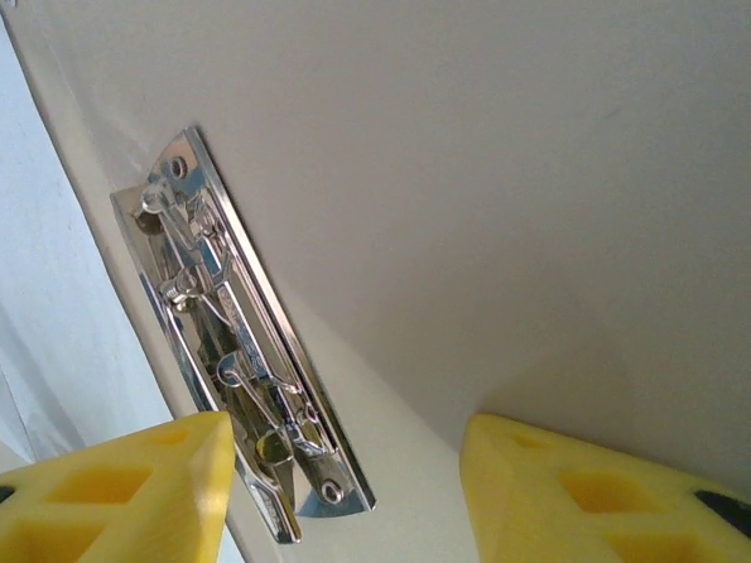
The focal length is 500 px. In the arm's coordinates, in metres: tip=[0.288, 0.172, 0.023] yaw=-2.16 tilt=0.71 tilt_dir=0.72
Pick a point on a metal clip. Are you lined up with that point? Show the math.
Metal clip: pixel (244, 364)
Spot straight below the gripper: (389, 408)
Gap right in the picture: about -0.040 m
Gap up in the picture: about -0.001 m
Picture right, in the arm's axes = (cos(yaw), sin(yaw)) = (cos(-2.16), sin(-2.16)) = (-0.556, -0.831)
Picture up, in the arm's axes = (-sin(yaw), cos(yaw)) = (0.831, -0.556)
Move = gap right * picture right + gap up * picture up = -0.040 * (-0.556, -0.831) + (-0.001) * (0.831, -0.556) = (0.021, 0.034) m
New position = tip + move = (0.288, 0.172) + (0.021, 0.034) = (0.309, 0.206) m
Distance to move = sqrt(0.021^2 + 0.034^2) = 0.040 m
Lined up (within 0.02 m)? 0.040 >= 0.02, so no
